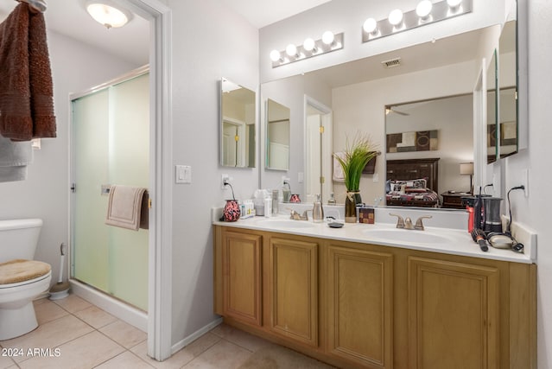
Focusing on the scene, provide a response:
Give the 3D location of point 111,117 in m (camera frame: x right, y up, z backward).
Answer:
(-1.36, 0.56, -2.28)

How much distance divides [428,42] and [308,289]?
1689 mm

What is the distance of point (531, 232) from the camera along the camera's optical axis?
1004mm

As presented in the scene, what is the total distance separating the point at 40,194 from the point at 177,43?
2.00 meters

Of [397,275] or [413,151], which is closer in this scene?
[397,275]

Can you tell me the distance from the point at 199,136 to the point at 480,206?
171 centimetres

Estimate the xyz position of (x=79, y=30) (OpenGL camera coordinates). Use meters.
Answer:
(-1.82, 1.42, -2.53)

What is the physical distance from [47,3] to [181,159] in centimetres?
170

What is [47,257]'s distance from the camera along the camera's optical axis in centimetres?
257

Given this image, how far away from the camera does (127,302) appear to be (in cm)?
216

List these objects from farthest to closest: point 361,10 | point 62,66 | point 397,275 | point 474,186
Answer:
1. point 62,66
2. point 361,10
3. point 474,186
4. point 397,275

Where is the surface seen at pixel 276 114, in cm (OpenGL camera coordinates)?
(1, 62, -241)

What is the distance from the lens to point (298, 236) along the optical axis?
160 cm

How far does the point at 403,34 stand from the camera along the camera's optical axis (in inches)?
71.5

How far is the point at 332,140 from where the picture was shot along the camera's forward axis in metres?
2.12

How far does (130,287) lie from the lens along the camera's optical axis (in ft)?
6.98

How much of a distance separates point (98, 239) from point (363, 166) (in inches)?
90.8

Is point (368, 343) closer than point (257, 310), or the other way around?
point (368, 343)

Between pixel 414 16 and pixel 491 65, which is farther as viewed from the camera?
pixel 414 16

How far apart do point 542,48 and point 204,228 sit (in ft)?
6.20

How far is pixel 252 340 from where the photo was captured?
6.10ft

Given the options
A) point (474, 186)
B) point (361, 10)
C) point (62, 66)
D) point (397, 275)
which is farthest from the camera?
point (62, 66)

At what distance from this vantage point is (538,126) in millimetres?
959
